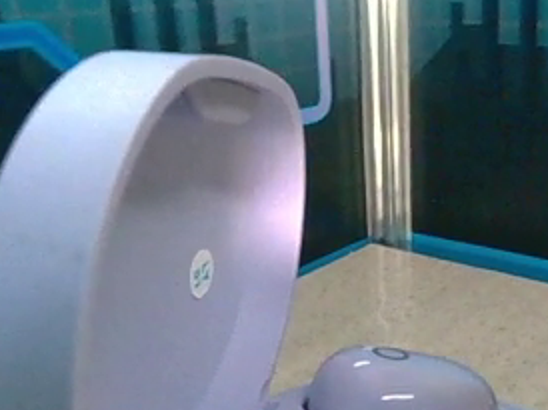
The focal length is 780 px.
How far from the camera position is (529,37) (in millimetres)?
753

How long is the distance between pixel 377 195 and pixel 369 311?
0.771ft

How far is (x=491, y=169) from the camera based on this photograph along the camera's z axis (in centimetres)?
82.0

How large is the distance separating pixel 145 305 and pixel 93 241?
0.024 meters

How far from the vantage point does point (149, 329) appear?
7.1cm

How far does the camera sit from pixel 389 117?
0.873 metres

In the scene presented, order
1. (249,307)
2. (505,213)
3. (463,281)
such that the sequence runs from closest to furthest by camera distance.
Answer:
(249,307) < (463,281) < (505,213)

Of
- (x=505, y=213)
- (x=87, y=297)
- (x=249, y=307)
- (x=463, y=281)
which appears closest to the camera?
(x=87, y=297)

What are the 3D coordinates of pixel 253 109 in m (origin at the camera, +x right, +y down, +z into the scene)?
(-0.002, -0.010, 0.082)

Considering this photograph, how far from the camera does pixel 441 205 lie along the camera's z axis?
880 mm

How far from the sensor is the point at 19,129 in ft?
1.991

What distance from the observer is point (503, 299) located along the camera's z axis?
0.692 meters

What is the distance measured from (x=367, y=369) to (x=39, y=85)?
0.575 metres

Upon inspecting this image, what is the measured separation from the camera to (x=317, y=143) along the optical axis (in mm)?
839

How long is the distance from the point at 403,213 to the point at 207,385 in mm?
837

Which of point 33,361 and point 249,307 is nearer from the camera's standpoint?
point 33,361

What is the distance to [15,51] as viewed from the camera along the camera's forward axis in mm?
600

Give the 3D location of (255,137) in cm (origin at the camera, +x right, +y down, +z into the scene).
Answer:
(-0.2, -0.7, 8.5)

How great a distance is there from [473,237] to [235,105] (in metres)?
0.815

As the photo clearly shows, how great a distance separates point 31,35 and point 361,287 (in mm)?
357

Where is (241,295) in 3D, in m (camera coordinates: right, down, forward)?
(-0.003, 0.010, 0.088)

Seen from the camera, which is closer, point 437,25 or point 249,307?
point 249,307

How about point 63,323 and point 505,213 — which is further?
point 505,213
